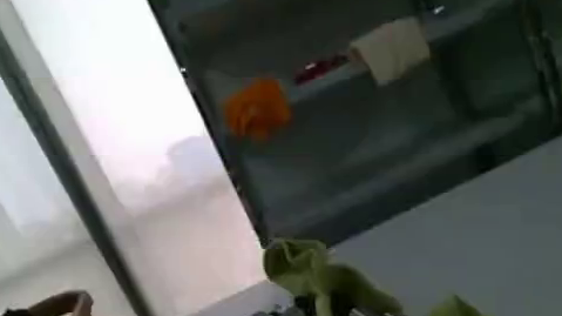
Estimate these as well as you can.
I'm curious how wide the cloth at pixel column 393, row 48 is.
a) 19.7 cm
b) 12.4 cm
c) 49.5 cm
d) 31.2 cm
a

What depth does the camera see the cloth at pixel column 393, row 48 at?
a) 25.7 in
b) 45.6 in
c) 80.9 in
b

